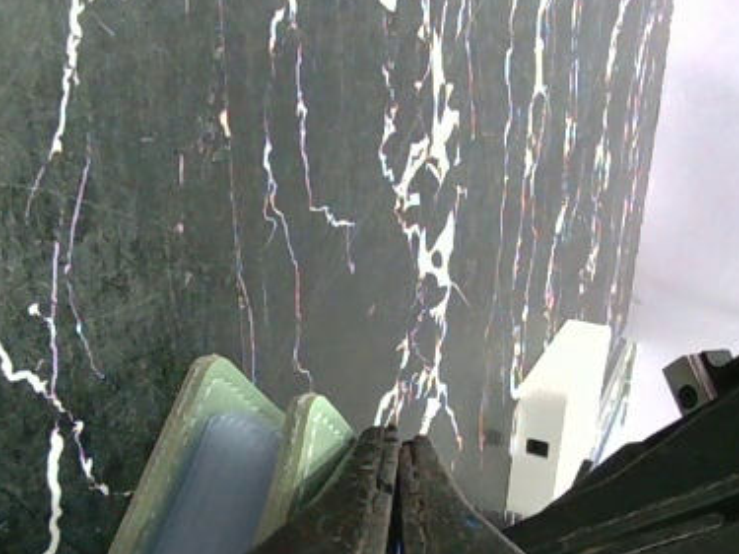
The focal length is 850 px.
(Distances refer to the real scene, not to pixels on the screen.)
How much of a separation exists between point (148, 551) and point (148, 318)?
35 millimetres

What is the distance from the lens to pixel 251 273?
148 mm

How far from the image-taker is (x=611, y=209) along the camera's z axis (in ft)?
1.759

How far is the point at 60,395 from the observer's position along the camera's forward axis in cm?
10.9

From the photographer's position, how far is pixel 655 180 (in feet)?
2.351

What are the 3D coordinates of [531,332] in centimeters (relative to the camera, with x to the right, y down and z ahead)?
(7.2, 2.5, 37.6)

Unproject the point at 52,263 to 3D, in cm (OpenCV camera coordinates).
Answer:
(-3.8, -0.2, 10.5)

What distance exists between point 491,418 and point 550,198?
0.098 meters

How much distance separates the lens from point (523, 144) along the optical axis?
0.993 feet

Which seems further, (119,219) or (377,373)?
(377,373)

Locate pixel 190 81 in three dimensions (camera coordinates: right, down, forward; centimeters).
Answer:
(-2.5, -2.7, 12.4)

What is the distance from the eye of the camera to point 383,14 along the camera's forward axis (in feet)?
0.590

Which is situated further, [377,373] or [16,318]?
[377,373]

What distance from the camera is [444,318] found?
0.255 m

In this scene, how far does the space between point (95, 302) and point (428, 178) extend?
0.122 m

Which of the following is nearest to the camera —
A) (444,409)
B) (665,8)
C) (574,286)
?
(444,409)

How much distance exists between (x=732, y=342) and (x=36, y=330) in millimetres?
728

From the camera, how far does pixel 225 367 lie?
5.53 inches

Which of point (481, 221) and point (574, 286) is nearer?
point (481, 221)

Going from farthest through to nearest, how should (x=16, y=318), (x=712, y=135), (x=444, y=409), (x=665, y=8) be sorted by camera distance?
(x=712, y=135), (x=665, y=8), (x=444, y=409), (x=16, y=318)

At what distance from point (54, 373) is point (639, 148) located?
0.565 m

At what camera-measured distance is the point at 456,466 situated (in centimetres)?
29.5

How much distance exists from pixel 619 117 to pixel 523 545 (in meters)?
0.399
